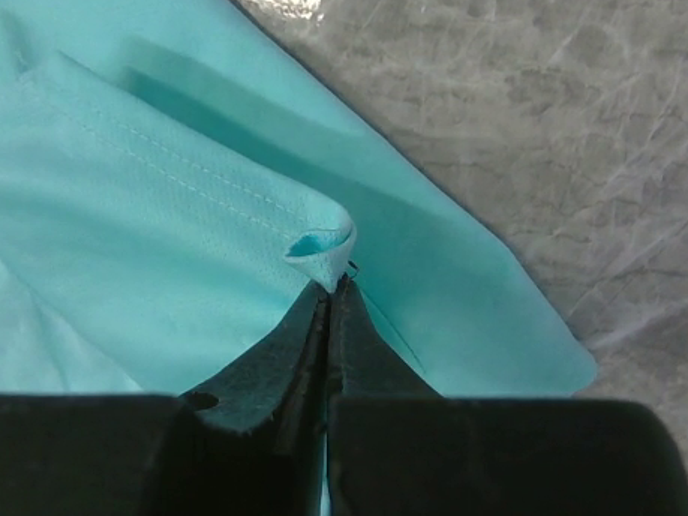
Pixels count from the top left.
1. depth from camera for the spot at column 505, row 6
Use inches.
6.9 inches
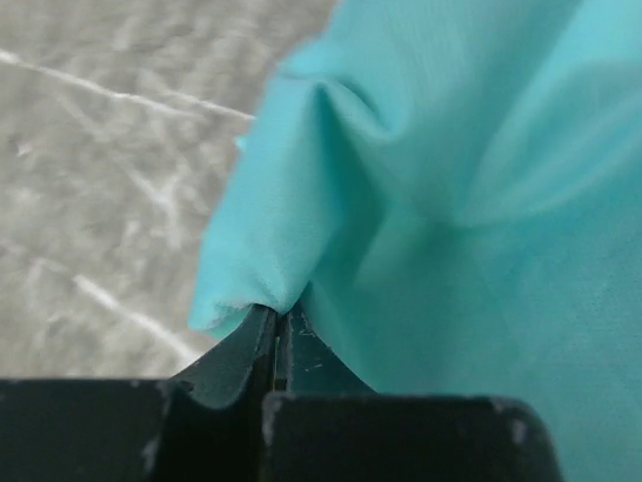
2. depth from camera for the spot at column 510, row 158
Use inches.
6.0 inches
